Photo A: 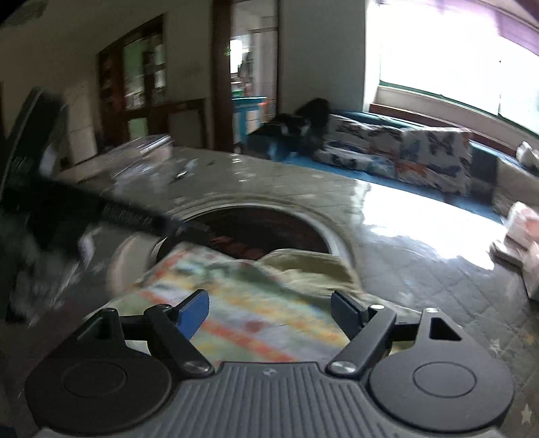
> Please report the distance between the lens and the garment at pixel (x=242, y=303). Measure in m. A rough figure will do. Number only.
0.2
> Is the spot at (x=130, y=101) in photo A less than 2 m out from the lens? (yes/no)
no
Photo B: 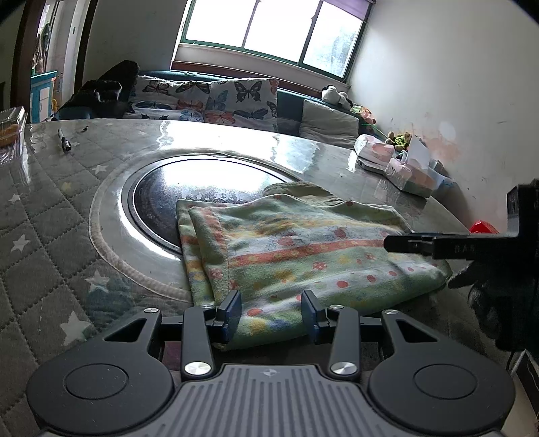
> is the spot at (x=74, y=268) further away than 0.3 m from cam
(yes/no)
no
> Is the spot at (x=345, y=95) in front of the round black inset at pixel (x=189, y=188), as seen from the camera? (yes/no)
no
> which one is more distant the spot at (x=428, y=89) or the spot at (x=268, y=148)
spot at (x=428, y=89)
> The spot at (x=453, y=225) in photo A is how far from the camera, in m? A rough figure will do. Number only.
0.4
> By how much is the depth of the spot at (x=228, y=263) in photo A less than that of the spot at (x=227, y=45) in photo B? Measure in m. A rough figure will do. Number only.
1.8
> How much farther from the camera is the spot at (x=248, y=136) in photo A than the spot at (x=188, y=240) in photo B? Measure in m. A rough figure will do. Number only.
1.3
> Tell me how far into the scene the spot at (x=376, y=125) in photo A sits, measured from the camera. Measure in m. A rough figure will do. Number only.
1.7
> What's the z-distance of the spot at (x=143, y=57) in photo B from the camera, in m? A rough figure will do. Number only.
1.4
